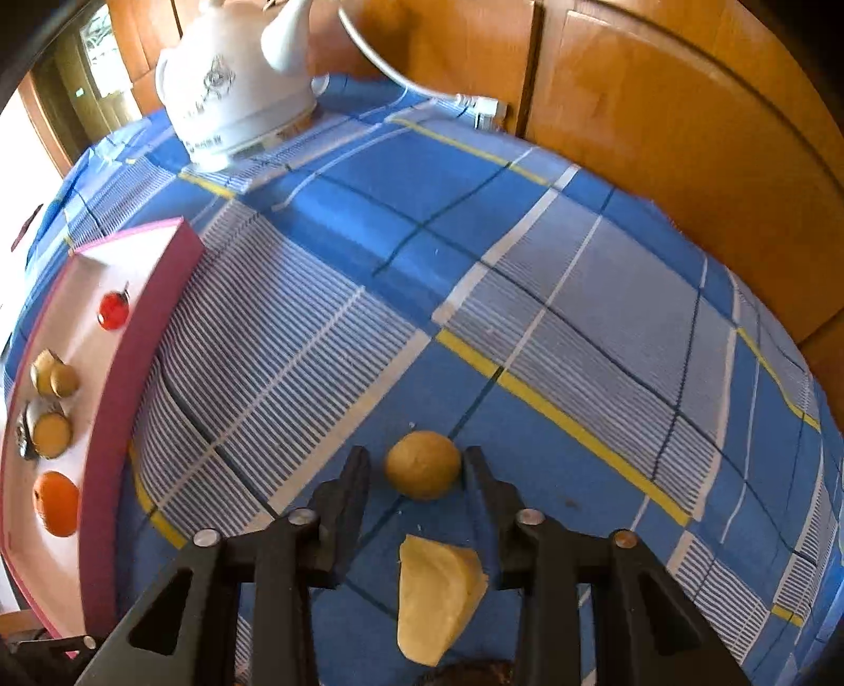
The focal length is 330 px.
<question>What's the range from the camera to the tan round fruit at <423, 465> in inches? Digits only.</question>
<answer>4.2</answer>
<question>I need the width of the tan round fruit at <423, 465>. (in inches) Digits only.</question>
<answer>1.0</answer>
